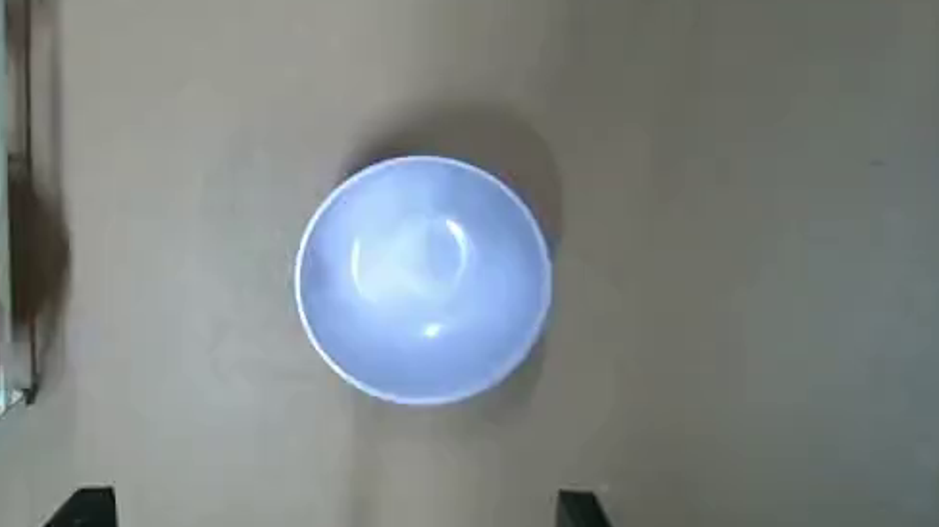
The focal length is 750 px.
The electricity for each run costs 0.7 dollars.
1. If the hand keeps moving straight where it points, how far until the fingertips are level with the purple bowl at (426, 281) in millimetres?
284 millimeters
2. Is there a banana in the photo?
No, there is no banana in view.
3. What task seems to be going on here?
The gripper seems to be positioned to pick up a bowl or put something in it.
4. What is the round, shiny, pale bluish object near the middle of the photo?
An empty bowl
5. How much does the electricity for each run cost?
The electricity for each run costs 0.7 dollars.
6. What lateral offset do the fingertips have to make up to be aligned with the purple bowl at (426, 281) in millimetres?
right: 30 millimeters
